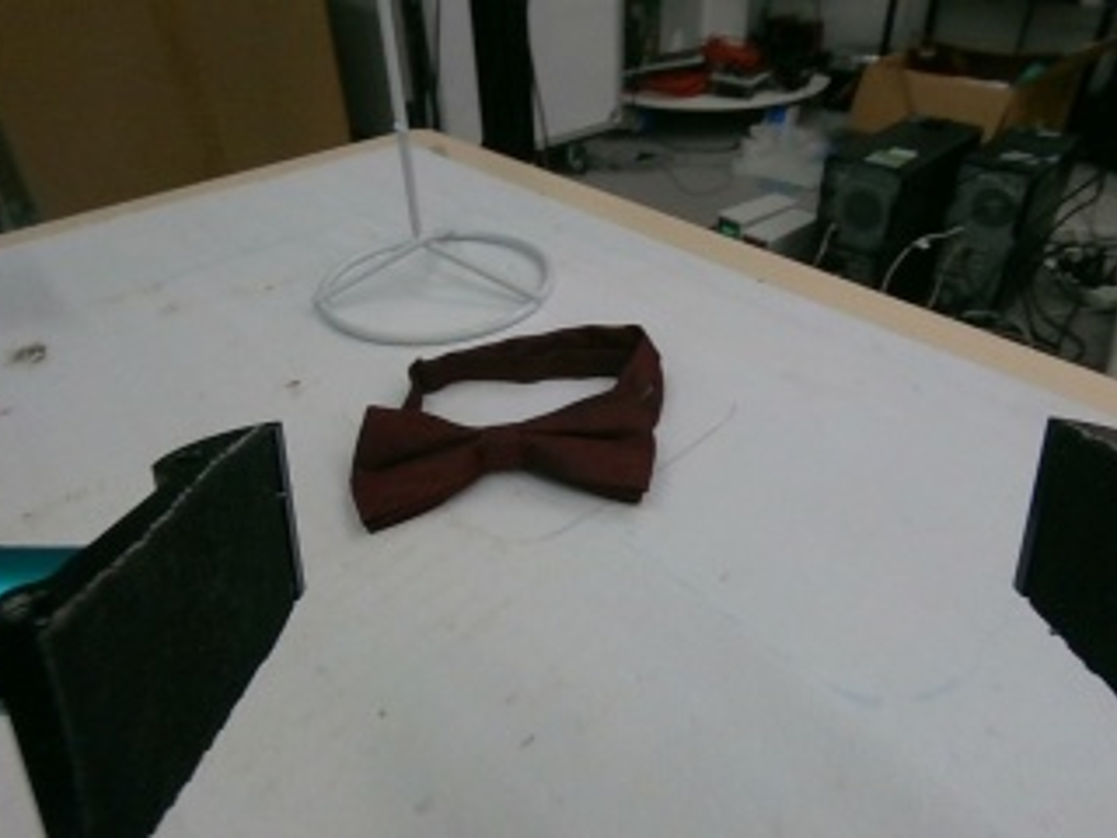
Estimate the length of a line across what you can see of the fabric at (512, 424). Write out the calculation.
Actual size ≈ 12.4 cm
Endpoints: (358, 441), (657, 409)
Size in the image = √((657 - 358)² + (441 - 409)²) = 301 px
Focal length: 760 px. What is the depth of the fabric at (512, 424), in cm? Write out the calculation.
Depth = focal length × actual size / size in the image = 760 × 12.4 / 301 = 31.3 cm
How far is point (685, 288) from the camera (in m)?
0.435
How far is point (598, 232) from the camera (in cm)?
50.4
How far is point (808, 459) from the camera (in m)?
0.310
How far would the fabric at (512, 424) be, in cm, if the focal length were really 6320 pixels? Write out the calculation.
Depth = focal length × actual size / size in the image = 6320 × 12.4 / 301 = 260.4 cm
